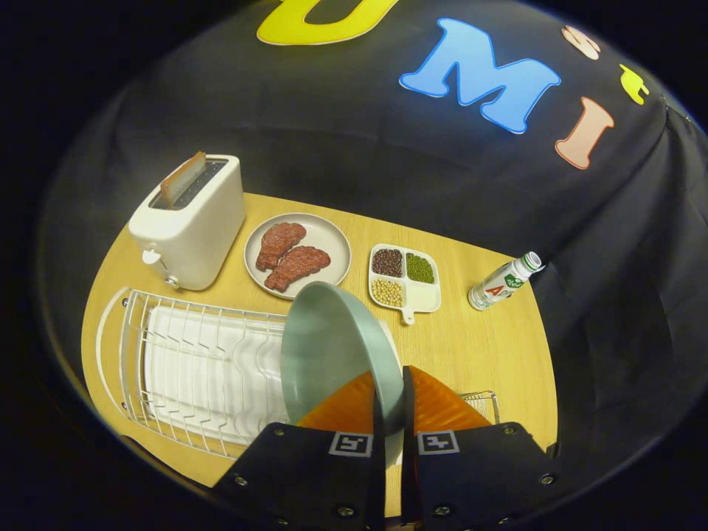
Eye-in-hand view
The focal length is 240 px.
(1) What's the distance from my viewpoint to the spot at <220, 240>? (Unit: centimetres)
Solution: 36.4 centimetres.
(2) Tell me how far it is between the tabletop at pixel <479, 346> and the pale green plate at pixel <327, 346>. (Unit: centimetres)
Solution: 37.2 centimetres.
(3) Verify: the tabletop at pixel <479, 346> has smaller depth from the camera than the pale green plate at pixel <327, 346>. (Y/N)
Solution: N.
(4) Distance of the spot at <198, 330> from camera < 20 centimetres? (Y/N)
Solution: N.
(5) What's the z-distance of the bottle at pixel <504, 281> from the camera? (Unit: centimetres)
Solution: 40.3 centimetres.
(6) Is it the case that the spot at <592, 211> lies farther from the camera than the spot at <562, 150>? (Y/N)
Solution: Y.
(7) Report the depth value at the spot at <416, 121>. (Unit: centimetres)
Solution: 43.0 centimetres.
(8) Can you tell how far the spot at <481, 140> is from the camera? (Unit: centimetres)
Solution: 45.0 centimetres.
